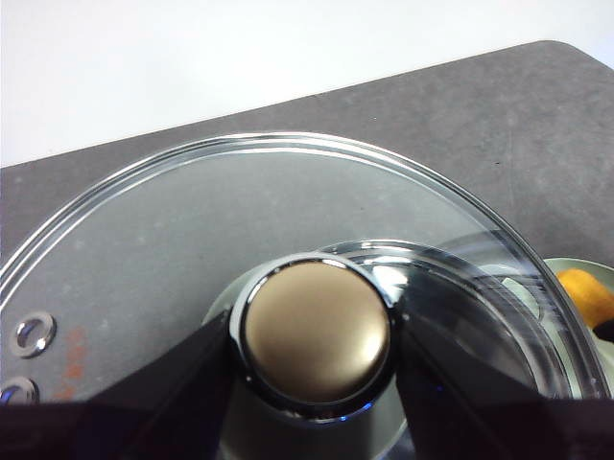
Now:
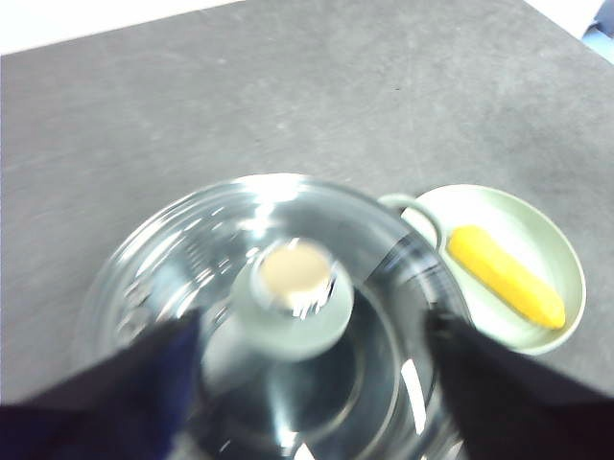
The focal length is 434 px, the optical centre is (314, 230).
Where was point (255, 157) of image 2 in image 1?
[359, 223]
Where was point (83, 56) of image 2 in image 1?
[221, 134]
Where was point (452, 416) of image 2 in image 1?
on the gripper
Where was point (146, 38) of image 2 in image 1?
[271, 120]
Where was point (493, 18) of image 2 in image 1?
[597, 97]
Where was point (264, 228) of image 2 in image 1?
hidden
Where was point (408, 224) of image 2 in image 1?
[509, 292]
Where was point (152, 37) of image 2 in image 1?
[275, 119]
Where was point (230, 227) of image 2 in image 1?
hidden
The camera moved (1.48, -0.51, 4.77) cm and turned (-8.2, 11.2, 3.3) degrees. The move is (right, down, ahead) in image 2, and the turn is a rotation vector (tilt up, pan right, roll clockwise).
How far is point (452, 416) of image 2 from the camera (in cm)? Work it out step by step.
In image 1: it moves with the camera, so can't triangulate
Depth by eye ≈ 11.4 cm
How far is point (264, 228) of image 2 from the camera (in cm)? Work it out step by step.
In image 1: hidden, so can't triangulate
Depth by eye ≈ 34.0 cm
